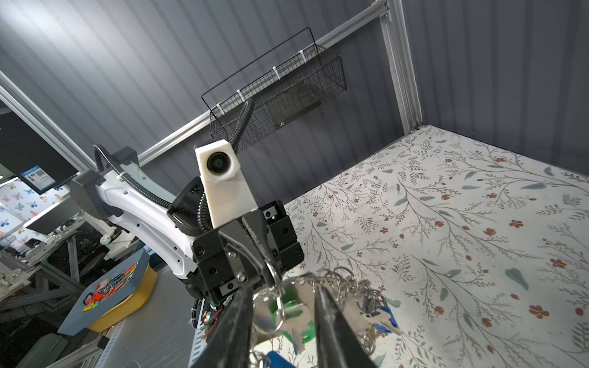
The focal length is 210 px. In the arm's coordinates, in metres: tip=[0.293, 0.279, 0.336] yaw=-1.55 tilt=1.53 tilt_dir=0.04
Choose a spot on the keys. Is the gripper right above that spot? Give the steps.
Keys: pixel (287, 306)
Going straight down, the gripper lands: below the image
Error right in the image ≈ -0.013 m
Error up in the image ≈ 0.018 m
Image right, in the arm's axes = (cos(yaw), sin(yaw)) = (cos(-1.55), sin(-1.55)) = (0.021, -1.000)
Image up, in the arm's axes = (-sin(yaw), cos(yaw)) = (1.000, 0.021)
Move = error right × image right + error up × image up = -0.013 × (0.021, -1.000) + 0.018 × (1.000, 0.021) = (0.018, 0.013) m
Goal = tip + move = (0.293, 0.279) + (0.018, 0.013) = (0.311, 0.292) m
Distance to move = √(0.018² + 0.013²) = 0.022 m
Lined up (within 0.02 m)? 0.022 ≥ 0.02, so no
